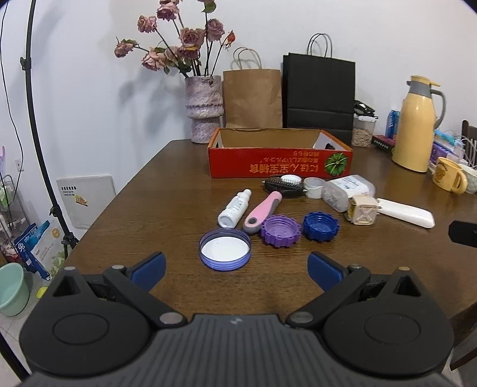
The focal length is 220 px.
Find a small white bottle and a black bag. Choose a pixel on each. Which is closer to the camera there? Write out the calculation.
Small white bottle: at (234, 208), depth ≈ 32.8 cm
Black bag: at (320, 95), depth ≈ 66.3 cm
Comparison: 32.8 < 66.3
Closer: small white bottle
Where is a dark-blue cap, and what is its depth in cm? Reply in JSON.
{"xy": [321, 227], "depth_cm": 31.0}
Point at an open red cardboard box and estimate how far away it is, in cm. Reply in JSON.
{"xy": [280, 165], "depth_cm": 47.1}
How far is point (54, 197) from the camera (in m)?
0.621
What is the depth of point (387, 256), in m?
0.257
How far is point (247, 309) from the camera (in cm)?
20.8
